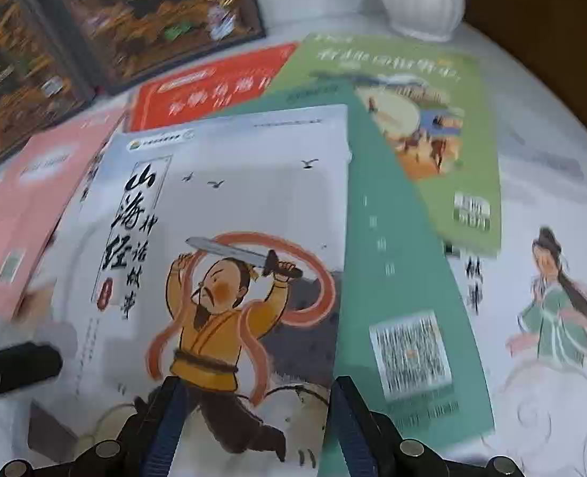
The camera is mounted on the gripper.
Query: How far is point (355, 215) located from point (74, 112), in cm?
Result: Just about 36.8 cm.
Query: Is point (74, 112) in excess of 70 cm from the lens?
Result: no
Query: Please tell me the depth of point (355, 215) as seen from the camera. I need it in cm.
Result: Depth: 15.4 cm.
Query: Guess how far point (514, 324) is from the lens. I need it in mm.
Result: Maybe 130 mm.
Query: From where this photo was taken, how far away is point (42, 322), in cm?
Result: 16.2 cm, roughly.
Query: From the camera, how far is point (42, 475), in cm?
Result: Close to 4.6 cm.
